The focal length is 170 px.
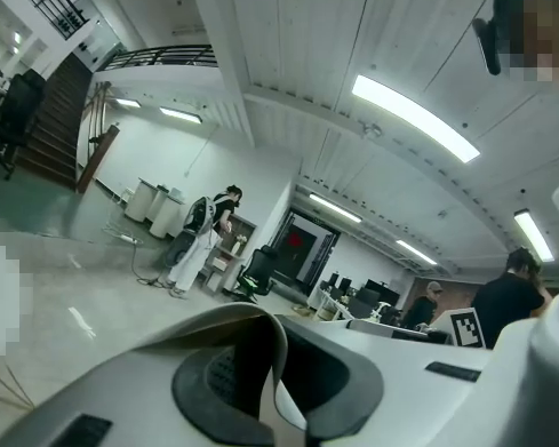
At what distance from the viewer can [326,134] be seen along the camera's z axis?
2437 millimetres

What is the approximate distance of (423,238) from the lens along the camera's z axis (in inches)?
139.02

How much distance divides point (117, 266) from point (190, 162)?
254.0 cm

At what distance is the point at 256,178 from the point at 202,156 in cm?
130.2

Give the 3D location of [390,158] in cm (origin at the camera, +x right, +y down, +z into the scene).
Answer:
(145.2, -86.8, 202.9)

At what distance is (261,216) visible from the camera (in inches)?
120.36

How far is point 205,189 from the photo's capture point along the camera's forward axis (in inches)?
125.36

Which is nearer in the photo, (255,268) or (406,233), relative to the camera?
(255,268)

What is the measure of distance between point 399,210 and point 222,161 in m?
3.720

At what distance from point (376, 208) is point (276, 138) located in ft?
8.534

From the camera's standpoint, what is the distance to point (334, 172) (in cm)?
324.7

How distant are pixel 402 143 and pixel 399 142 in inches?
1.78

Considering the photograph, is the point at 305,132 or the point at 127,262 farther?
the point at 305,132

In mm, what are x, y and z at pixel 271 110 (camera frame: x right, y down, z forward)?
(-106, -1756, 2450)

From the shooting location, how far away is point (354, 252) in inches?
177.22

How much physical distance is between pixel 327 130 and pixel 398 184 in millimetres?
1451

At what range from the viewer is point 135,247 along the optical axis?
173.3 centimetres

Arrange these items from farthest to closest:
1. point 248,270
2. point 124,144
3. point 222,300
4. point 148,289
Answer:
point 124,144 > point 248,270 > point 222,300 > point 148,289

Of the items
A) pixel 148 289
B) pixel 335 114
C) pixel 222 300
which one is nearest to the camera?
pixel 148 289

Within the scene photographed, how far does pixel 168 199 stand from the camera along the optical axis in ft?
8.758

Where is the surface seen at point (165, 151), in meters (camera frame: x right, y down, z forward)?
(-2.563, -1.684, 3.364)

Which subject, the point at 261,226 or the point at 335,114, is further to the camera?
the point at 261,226

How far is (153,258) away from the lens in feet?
6.828
